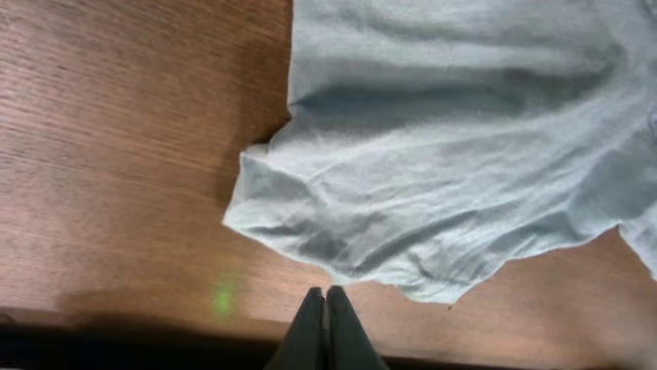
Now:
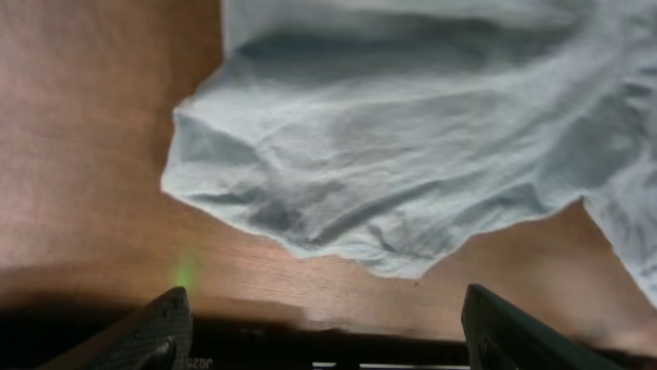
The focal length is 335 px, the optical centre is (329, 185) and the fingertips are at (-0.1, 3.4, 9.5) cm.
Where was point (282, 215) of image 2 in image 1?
[329, 244]
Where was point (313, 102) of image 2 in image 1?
[363, 145]
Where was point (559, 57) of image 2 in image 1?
[592, 99]
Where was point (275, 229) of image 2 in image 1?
[323, 258]
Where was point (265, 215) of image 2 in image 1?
[314, 245]
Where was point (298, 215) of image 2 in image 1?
[343, 244]
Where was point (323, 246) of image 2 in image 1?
[366, 273]
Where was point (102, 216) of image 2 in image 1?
[165, 245]
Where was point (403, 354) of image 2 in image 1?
out of view
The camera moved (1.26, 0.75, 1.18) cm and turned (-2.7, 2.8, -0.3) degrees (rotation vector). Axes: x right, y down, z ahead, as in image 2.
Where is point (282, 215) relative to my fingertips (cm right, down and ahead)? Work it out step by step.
Same point in image 1: (329, 244)
Lens distortion: small
Without the rotation = (329, 244) rotated by (2.7, -2.8, 0.3) degrees = (312, 228)
Disparity in x = 312 - 282 = 30 px
Pixels from centre = 312 - 329 = -17 px
Depth = (focal length * move right - pixels from centre * move ahead) / disparity = (335 * 1.26 - (-17) * 1.18) / 30 = (422.1 - (-20.06)) / 30 = 442.16 / 30 = 14.7 cm
Right of the camera = (x - centre x) * depth / focal length = (282 - 329) * 14.7 / 335 = -2.1 cm
Down from the camera = (y - centre y) * depth / focal length = (215 - 185) * 14.7 / 335 = 1.3 cm
From the fingertips = (right, down, depth) - fingertips = (-2.1, 1.3, 14.7) - (-0.1, 3.4, 9.5) = (-2.0, -2.1, 5.2) cm
Would closing now pinch that exact spot? no
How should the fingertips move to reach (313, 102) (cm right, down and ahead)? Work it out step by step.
Same point in image 1: (363, 145)
Lens distortion: small
Without the rotation = (363, 145) rotated by (2.7, -2.8, 0.3) degrees = (347, 129)
Disparity in x = 347 - 313 = 34 px
Pixels from centre = 347 - 329 = 18 px
Depth = (focal length * move right - pixels from centre * move ahead) / disparity = (335 * 1.26 - 18 * 1.18) / 34 = (422.1 - 21.24) / 34 = 400.86 / 34 = 11.8 cm
Right of the camera = (x - centre x) * depth / focal length = (313 - 329) * 11.8 / 335 = -0.6 cm
Down from the camera = (y - centre y) * depth / focal length = (102 - 185) * 11.8 / 335 = -2.9 cm
From the fingertips = (right, down, depth) - fingertips = (-0.6, -2.9, 11.8) - (-0.1, 3.4, 9.5) = (-0.5, -6.3, 2.3) cm
Would closing now pinch that exact spot? no
